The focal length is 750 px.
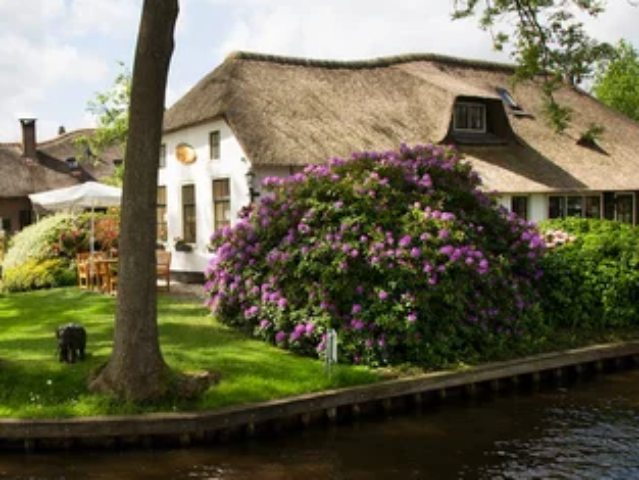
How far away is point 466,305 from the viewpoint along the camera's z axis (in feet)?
40.8

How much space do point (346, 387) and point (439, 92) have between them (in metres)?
17.2

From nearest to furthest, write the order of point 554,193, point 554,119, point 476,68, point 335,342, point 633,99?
point 335,342 < point 554,119 < point 554,193 < point 476,68 < point 633,99

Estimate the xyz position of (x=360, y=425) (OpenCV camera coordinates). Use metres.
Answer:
(0.53, 2.51, 10.25)

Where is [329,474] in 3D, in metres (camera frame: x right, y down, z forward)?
(0.10, 2.58, 8.26)

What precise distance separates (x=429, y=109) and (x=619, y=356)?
13135mm

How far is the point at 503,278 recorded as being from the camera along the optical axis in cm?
1295

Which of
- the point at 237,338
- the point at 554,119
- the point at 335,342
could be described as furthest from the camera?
the point at 554,119

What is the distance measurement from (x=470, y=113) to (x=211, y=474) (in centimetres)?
2054

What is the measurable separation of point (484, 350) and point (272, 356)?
3538mm

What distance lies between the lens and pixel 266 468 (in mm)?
8396

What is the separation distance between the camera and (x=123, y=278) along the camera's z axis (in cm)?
916

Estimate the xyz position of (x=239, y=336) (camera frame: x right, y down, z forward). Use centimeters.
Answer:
(-140, 167, 1300)

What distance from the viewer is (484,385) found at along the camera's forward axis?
12.1m

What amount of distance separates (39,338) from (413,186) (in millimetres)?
7044

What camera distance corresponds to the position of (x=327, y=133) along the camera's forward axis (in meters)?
22.1

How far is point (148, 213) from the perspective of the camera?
9.21m

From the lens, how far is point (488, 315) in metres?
12.7

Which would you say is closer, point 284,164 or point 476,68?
point 284,164

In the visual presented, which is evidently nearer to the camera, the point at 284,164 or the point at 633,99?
the point at 284,164

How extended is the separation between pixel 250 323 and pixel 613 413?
583 centimetres

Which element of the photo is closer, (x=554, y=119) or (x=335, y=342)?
(x=335, y=342)

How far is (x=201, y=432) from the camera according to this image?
8.99 m
